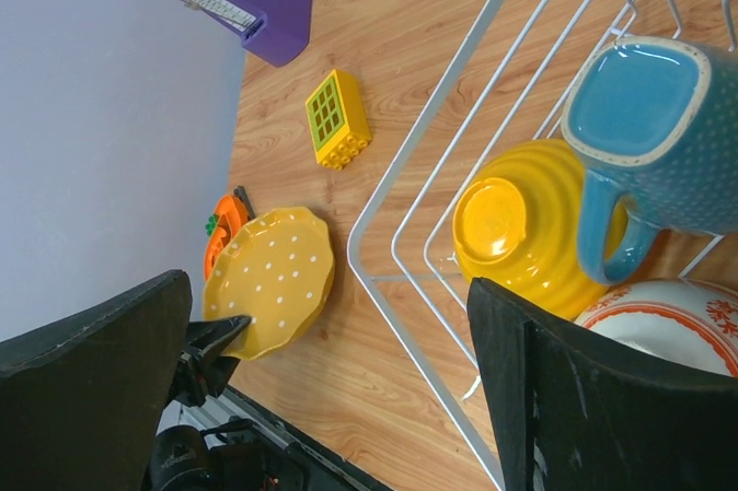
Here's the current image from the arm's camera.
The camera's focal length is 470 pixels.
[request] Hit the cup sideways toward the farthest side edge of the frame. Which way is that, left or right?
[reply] Left
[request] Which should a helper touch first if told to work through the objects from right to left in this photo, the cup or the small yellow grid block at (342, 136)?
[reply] The cup
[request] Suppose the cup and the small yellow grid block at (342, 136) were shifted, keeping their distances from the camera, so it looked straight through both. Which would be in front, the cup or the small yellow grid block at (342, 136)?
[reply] The cup
